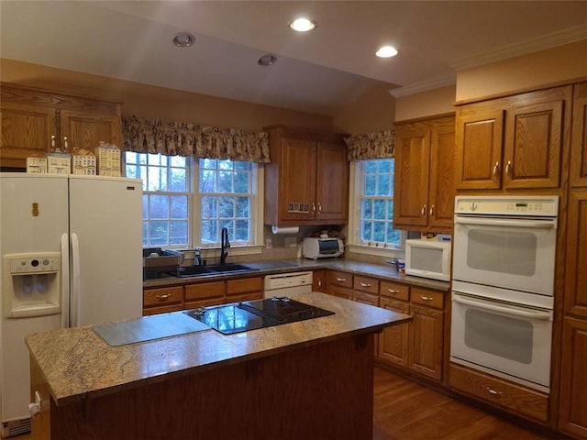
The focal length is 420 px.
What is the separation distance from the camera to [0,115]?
2898 millimetres

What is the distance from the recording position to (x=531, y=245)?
8.95 feet

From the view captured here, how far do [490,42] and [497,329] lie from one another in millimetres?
1924

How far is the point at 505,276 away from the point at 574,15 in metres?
1.61

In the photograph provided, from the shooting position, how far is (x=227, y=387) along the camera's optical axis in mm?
1880

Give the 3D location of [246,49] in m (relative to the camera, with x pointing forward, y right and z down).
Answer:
(3.64, -0.41, -1.47)

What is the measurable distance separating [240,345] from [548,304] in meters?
2.04

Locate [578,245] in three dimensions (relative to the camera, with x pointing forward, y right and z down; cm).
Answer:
(254, 172, 15)

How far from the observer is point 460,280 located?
312cm

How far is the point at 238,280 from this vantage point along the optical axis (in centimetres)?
376

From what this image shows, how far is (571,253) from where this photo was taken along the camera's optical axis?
2.57m

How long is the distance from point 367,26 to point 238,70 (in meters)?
1.73

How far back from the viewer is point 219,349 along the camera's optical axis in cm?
170

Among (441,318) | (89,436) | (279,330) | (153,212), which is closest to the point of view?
(89,436)

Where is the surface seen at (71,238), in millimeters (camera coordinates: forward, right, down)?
(2613, -1374, 117)

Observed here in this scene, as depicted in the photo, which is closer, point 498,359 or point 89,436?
point 89,436

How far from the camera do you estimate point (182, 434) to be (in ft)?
5.79

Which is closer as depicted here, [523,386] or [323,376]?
[323,376]

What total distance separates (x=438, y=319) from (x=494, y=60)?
1956mm

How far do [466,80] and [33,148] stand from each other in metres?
3.18

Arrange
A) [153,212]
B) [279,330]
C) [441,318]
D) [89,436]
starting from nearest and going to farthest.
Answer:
[89,436] < [279,330] < [441,318] < [153,212]

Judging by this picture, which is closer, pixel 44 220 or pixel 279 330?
pixel 279 330

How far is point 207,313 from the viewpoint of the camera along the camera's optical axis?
2250mm
